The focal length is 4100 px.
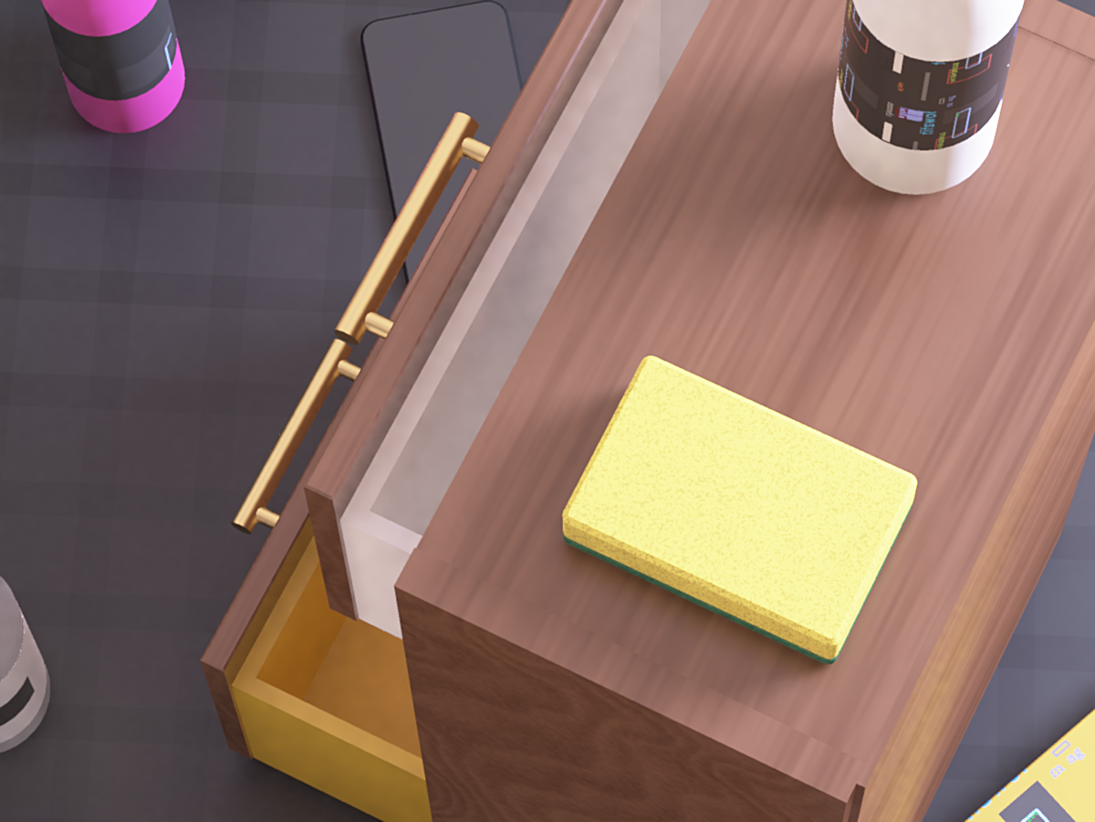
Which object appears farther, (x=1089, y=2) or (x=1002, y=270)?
(x=1089, y=2)

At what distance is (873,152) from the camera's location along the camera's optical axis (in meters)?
1.477

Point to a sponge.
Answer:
(738, 510)

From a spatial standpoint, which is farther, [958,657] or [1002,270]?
[958,657]

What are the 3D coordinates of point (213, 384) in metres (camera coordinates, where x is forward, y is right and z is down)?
(2.037, -0.166, -0.013)

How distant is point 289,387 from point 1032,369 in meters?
0.638

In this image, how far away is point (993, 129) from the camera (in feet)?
4.872

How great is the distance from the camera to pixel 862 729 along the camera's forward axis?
4.692 feet

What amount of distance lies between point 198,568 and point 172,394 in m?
0.092

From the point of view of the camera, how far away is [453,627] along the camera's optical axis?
1.462 meters

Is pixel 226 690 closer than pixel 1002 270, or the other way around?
pixel 1002 270

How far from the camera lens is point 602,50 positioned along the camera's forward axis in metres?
1.572

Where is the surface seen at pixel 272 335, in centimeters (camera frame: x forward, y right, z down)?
(204.6, -13.7, -3.8)

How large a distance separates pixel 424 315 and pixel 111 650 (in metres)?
0.536

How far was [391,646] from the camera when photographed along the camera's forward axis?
1.970 m

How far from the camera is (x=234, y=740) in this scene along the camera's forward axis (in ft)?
6.333

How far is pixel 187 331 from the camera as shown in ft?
6.716

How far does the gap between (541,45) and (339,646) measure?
0.340 meters
